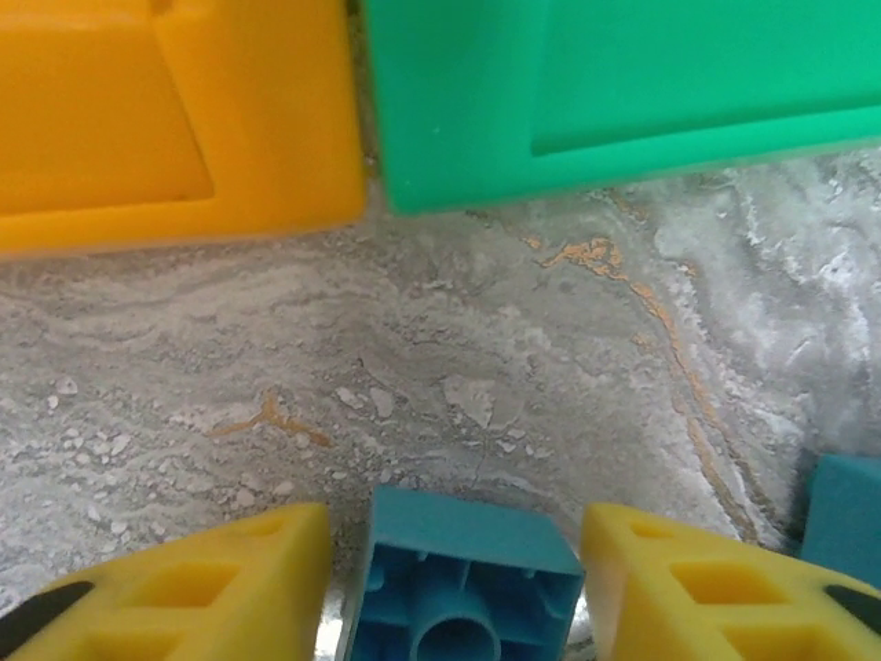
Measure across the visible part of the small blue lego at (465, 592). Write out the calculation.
Real span: about 3.1 cm
Endpoints: (364, 572), (572, 614)
Span in the image = sqrt((572 - 364)^2 + (614 - 572)^2) = 212 px
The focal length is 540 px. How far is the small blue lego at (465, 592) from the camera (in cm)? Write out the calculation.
Distance = focal length * real span / span in the image = 540 * 3.1 / 212 = 7.9 cm
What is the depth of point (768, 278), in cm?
10.1
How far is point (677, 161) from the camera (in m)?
0.064
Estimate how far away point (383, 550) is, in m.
0.082
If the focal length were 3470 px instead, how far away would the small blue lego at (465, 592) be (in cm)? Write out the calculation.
Distance = focal length * real span / span in the image = 3470 * 3.1 / 212 = 50.7 cm
